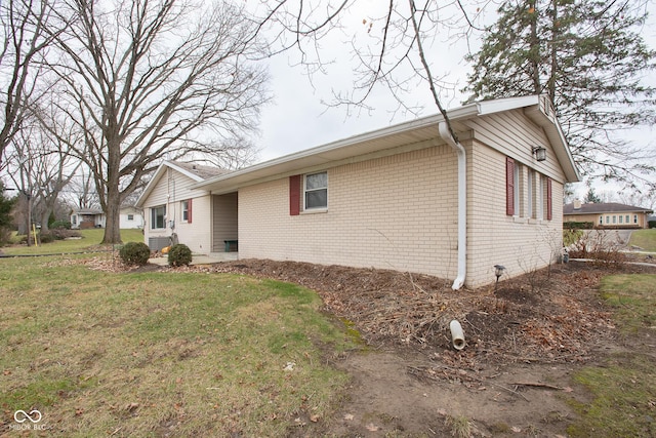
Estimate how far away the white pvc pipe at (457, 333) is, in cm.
351.2
